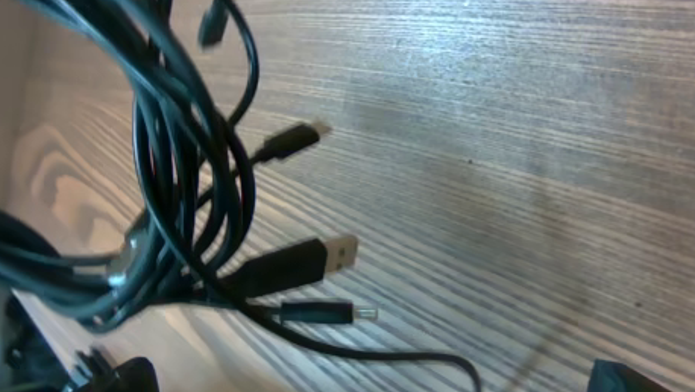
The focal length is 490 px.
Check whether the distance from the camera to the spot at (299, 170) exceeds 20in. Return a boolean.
False
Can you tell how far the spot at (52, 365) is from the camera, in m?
2.110m.
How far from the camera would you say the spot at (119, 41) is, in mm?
Roughly 109mm.
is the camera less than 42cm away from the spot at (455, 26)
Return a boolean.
True
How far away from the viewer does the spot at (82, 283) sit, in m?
Looks like 0.133m.
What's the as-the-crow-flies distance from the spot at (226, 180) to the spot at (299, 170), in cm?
Around 18.9cm.
